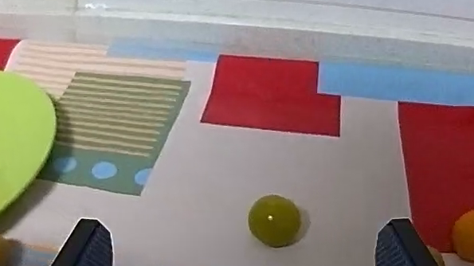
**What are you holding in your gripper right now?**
Nothing; the gripper is open and empty.

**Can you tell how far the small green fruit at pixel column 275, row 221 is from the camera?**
264 millimeters.

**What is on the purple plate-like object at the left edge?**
That object is bright green, not purple.

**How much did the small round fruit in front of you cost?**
I can't tell its price from a photo.

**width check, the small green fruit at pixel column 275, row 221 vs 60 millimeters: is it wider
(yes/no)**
No.

